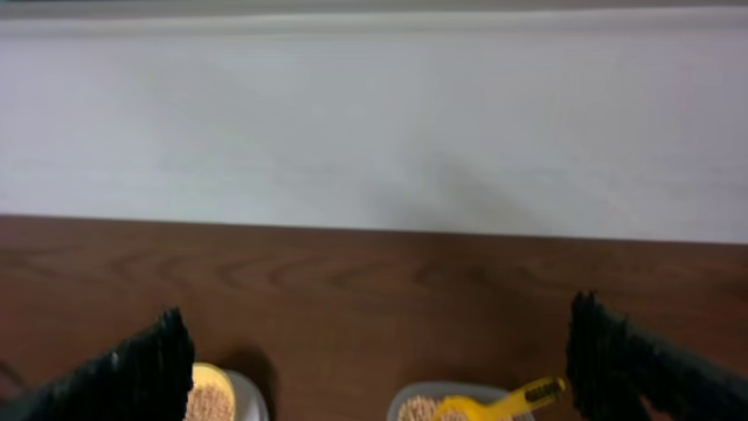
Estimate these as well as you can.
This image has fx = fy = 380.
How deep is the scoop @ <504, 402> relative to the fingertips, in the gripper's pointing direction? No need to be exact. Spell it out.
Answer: Twenty-two centimetres
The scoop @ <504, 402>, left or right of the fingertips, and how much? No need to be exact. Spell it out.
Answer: Right fifteen centimetres
